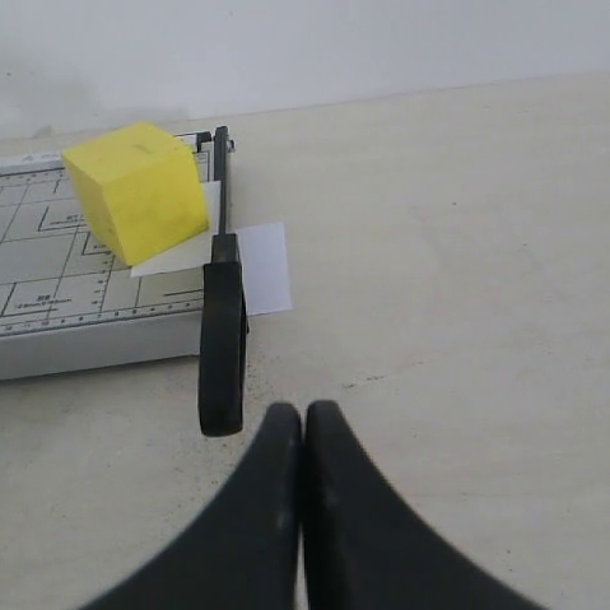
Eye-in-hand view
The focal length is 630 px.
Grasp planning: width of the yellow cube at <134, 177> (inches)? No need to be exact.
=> 3 inches
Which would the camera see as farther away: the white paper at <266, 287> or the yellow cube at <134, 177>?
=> the white paper
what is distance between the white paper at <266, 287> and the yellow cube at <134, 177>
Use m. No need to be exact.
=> 0.12 meters
